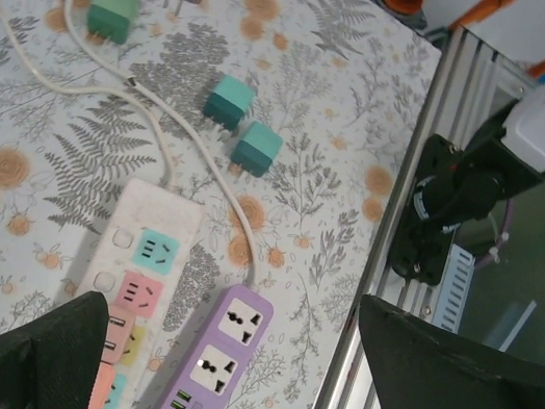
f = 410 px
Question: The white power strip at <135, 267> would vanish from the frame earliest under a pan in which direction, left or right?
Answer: right

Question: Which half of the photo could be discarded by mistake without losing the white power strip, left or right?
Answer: right

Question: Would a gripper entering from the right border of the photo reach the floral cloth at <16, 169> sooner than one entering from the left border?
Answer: no

